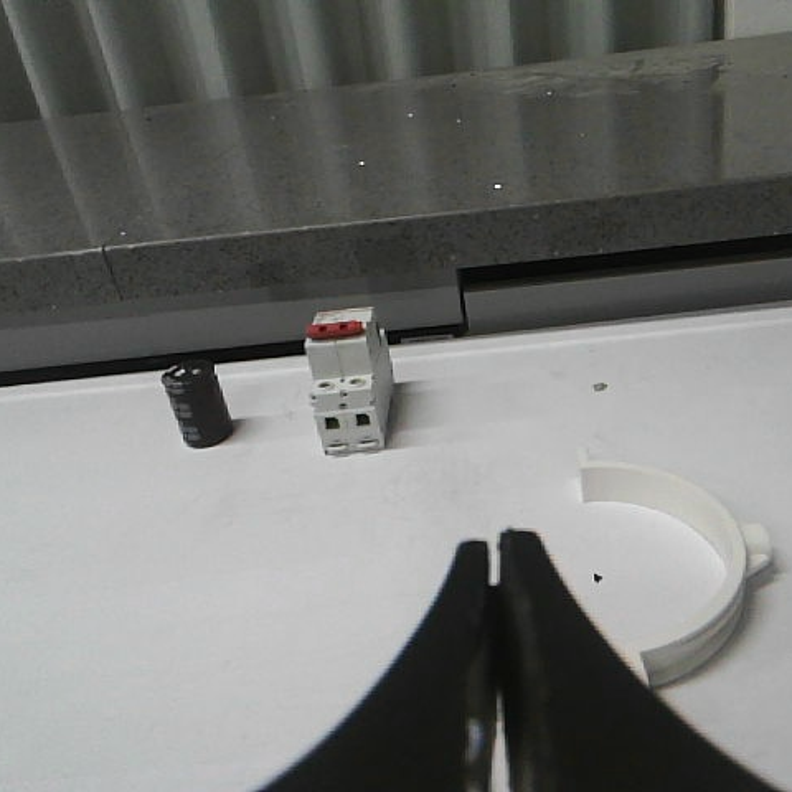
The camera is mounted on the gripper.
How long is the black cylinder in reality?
About 5.2 cm
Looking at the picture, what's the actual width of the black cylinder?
About 2.9 cm
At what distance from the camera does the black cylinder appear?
About 47.5 cm
